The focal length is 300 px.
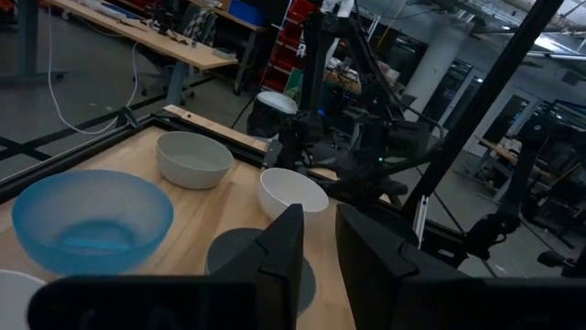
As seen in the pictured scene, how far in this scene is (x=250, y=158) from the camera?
0.794 meters

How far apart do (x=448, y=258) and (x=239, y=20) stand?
12.262 ft

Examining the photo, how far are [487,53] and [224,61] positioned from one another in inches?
183.98

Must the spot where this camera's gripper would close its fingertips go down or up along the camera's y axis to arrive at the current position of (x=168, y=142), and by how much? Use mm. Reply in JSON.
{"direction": "up", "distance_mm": 73}

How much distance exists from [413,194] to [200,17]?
3215 millimetres

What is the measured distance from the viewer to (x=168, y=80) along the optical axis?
11.338ft

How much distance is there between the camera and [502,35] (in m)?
4.728

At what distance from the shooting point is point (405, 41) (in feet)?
16.268

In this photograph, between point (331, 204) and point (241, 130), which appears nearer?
point (331, 204)

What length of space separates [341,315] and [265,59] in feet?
13.502

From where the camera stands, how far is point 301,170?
2.576 feet

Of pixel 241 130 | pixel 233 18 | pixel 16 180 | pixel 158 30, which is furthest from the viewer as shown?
pixel 233 18

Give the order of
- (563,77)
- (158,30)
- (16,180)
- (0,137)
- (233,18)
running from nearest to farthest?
1. (16,180)
2. (0,137)
3. (158,30)
4. (233,18)
5. (563,77)

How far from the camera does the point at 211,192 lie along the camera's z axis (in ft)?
1.983

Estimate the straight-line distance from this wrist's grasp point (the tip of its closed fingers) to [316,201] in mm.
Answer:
532

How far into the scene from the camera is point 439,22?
4807 millimetres

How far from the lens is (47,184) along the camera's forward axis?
1.235 feet

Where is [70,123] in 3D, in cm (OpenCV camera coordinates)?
(-170.8, -33.8, 222.6)

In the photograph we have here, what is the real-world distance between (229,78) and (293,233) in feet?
15.666

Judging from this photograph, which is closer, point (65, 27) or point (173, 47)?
point (173, 47)

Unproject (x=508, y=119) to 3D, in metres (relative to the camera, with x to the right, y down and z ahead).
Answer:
(3.553, -0.801, 4.879)

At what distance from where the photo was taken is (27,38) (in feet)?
7.752

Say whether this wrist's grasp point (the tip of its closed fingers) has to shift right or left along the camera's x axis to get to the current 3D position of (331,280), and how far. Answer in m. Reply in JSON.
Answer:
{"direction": "right", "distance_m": 0.054}

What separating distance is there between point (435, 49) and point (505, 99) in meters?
1.420

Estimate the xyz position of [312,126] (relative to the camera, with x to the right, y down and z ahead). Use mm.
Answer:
(44, -101, 735)

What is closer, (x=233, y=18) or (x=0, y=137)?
(x=0, y=137)

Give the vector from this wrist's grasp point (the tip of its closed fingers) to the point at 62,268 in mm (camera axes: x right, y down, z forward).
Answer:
(-262, 89, 208)
